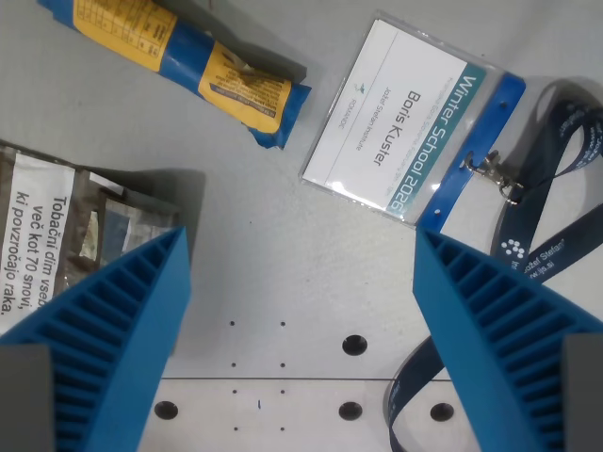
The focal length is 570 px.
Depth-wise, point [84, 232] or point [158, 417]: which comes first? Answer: point [84, 232]
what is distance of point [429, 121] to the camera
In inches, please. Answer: 13.5 inches
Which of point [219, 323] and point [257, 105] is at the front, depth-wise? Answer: point [257, 105]
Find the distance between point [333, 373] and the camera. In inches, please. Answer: 16.7 inches
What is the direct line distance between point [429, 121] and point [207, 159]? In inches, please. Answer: 5.4 inches
